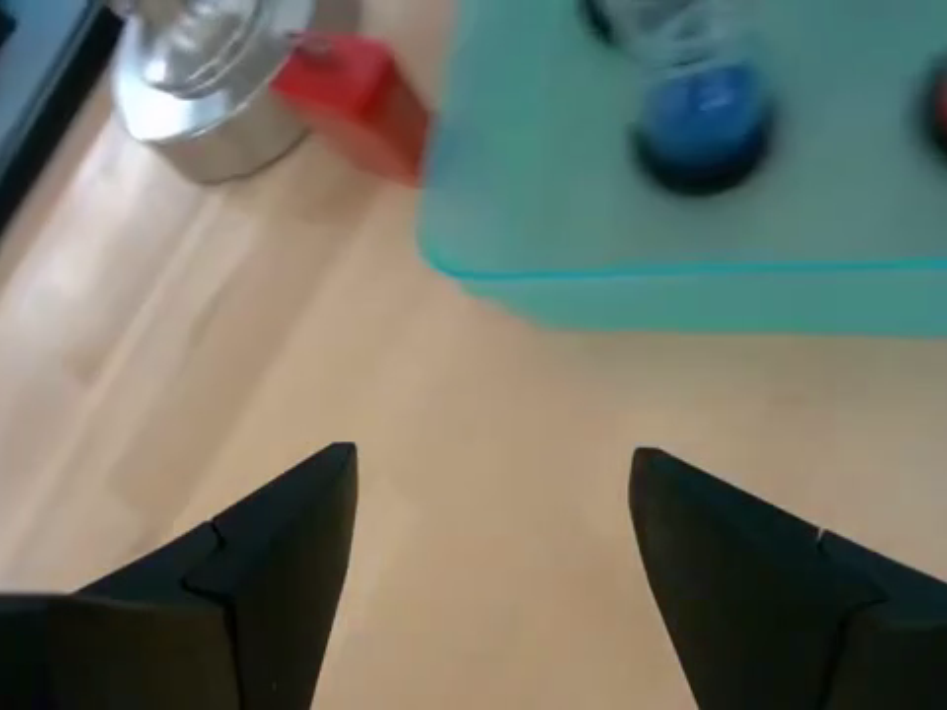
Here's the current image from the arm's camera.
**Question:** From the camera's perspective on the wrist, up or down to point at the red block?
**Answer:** up

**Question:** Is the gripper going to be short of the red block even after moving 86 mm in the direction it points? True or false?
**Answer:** true

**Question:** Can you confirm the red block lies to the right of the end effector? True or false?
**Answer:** false

